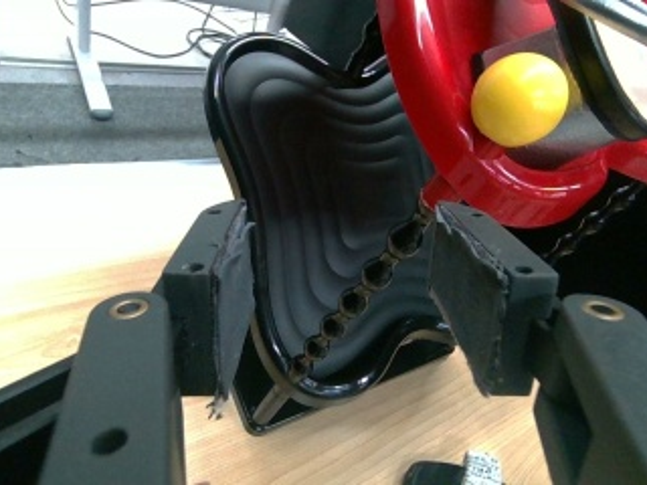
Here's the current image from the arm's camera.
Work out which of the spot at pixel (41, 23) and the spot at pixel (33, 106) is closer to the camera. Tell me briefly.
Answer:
Going with the spot at pixel (33, 106).
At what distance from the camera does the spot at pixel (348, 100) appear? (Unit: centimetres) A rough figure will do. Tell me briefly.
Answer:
About 41 centimeters.
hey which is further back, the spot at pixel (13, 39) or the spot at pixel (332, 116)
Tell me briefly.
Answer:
My answer is the spot at pixel (13, 39).
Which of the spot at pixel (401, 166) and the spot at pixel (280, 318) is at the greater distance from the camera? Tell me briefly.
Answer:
The spot at pixel (401, 166), I'd say.
